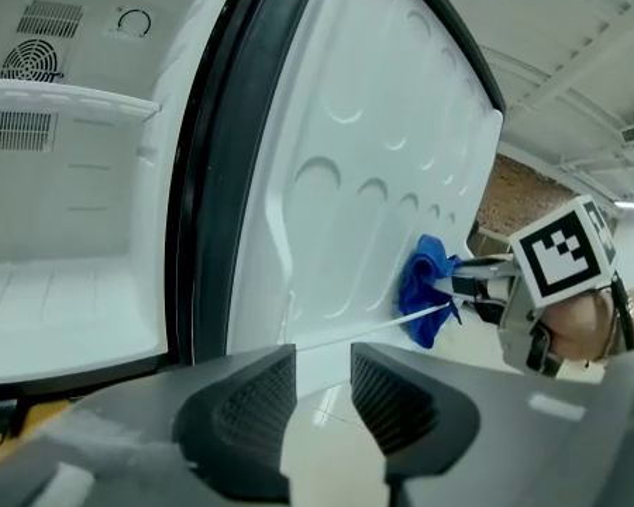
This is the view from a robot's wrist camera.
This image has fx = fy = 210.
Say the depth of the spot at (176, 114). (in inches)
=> 4.3 in
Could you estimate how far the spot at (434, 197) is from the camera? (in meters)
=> 0.240 m
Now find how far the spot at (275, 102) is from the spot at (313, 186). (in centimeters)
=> 6.4 cm
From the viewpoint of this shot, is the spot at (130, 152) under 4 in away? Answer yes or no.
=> no
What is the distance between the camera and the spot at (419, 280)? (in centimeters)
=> 24.3 cm
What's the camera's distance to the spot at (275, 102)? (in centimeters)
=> 10.4 cm
